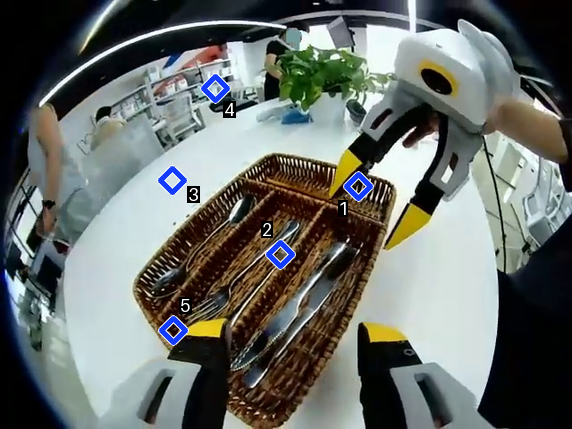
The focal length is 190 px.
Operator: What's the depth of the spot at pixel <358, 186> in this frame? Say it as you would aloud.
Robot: Three hundred three millimetres
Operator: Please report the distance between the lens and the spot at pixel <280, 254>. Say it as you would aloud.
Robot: Two hundred fifty-two millimetres
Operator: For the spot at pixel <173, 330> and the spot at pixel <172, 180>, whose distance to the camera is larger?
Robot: The spot at pixel <172, 180>
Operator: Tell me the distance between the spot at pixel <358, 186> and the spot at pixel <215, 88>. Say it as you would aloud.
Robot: Four thousand seven hundred forty-seven millimetres
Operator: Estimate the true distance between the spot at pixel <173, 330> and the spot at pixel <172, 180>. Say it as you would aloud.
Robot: Four hundred sixty millimetres
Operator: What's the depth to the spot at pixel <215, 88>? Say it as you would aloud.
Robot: Three thousand one hundred thirty-four millimetres
